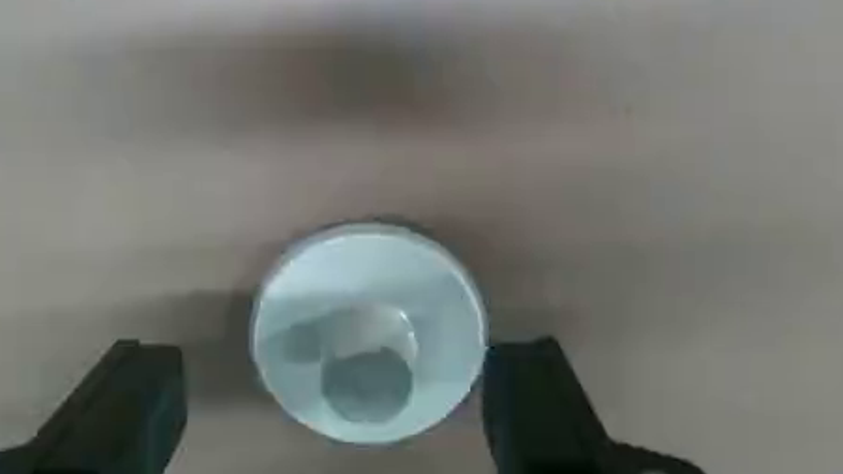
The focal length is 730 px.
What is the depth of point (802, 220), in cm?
19.0
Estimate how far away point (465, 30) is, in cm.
17.9
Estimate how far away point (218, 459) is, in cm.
20.1
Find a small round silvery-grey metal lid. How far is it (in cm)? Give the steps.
Position in the image: (366, 332)
Opposite edges: (250, 333), (486, 333)
Apparent span = 486 - 250 = 236 px
Actual span ≈ 6.1 cm
Depth = focal length * actual span / apparent span = 730 * 6.1 / 236 = 18.9 cm
